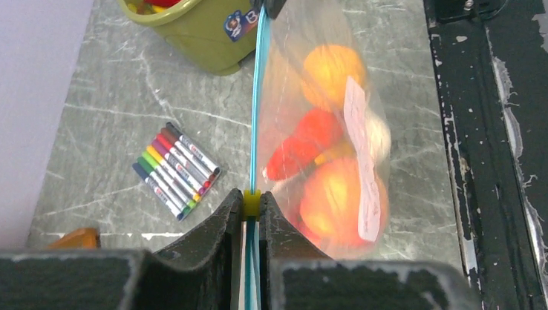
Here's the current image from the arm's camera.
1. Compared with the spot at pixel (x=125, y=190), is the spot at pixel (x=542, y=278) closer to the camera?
yes
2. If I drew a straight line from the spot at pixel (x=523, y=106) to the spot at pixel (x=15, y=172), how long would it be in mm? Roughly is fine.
791 mm
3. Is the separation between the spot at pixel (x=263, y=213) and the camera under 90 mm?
no
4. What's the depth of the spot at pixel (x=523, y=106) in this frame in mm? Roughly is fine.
358 mm
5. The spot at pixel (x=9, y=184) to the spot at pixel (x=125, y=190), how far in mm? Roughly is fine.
236 mm
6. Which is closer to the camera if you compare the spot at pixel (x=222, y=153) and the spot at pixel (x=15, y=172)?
the spot at pixel (x=222, y=153)
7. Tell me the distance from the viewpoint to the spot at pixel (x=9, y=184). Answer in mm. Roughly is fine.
566 mm
